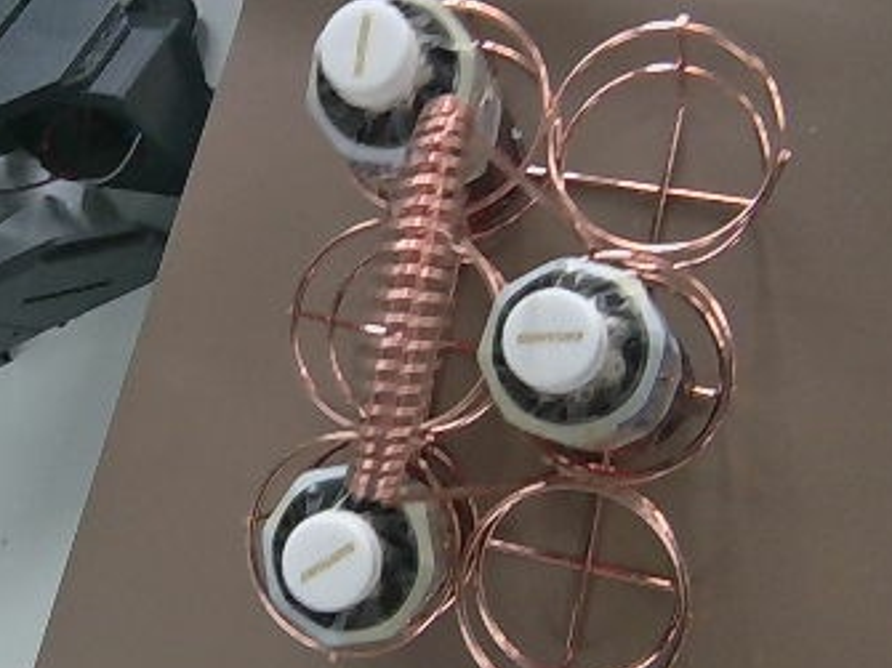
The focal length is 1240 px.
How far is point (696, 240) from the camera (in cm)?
56.9
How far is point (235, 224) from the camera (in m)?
0.64
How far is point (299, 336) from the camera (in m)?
0.63
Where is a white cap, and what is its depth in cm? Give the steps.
Pixel: (334, 552)
Edge pixels: (332, 512), (332, 610)
Apparent span = 610 − 512 = 98 px
True span ≈ 3.6 cm
Depth = focal length × true span / apparent span = 1240 × 3.6 / 98 = 45.6 cm
